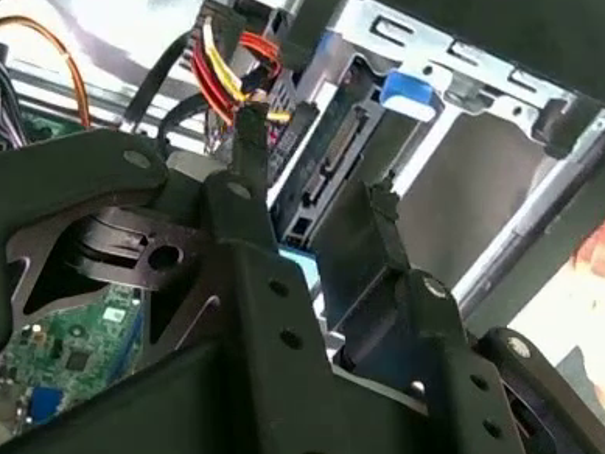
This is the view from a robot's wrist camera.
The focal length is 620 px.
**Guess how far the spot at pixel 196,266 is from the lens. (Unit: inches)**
Roughly 4.4 in

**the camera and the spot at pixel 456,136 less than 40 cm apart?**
Yes

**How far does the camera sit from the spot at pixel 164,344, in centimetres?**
Roughly 10.4 cm

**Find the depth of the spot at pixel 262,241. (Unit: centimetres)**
Roughly 10.4 cm

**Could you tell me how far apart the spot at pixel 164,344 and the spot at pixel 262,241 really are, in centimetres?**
Roughly 2.4 cm

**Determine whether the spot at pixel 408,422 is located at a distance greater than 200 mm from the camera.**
No

